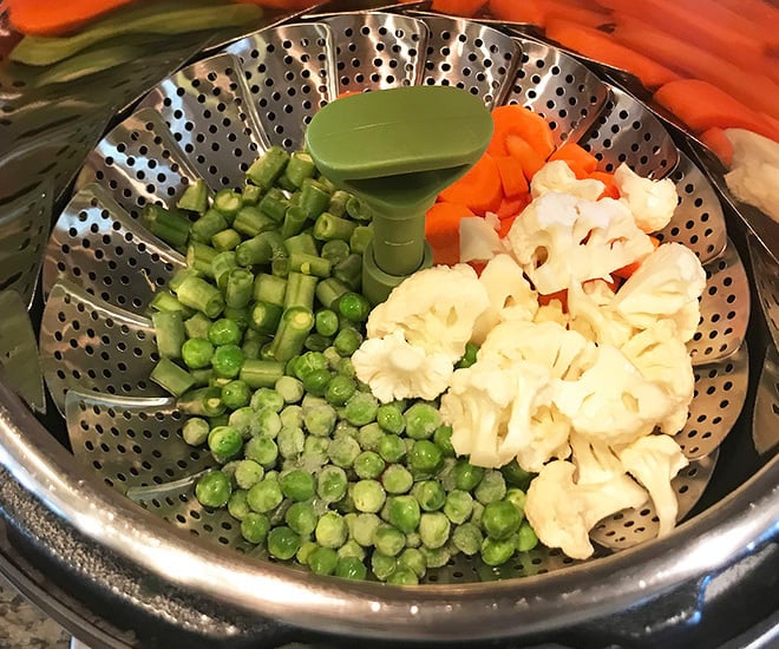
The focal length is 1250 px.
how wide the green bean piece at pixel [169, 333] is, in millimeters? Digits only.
10
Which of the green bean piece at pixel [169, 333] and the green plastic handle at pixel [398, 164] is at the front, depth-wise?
green plastic handle
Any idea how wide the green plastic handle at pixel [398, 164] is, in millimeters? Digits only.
45
